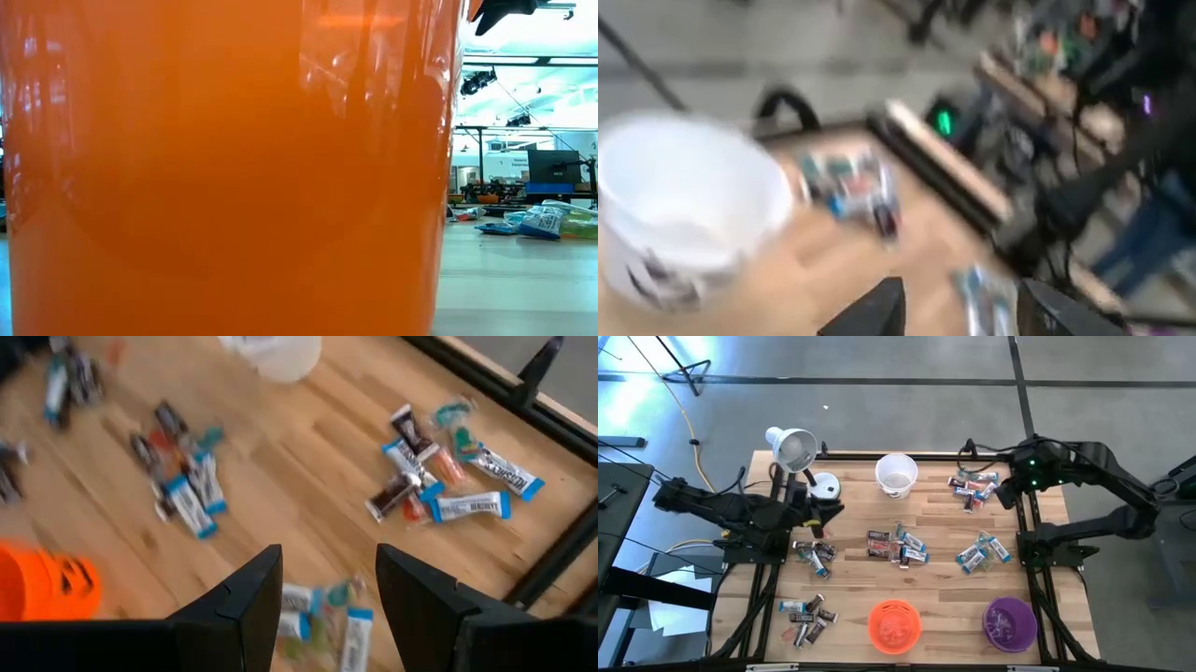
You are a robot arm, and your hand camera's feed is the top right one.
**Question:** Tell me how wide the white basket at (681, 220) is. (in mm) Return JSON.
**Answer:** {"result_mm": 149}

**Question:** How far into the scene is the white basket at (681, 220), counting from the camera (mm)? Return JSON.
**Answer:** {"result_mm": 455}

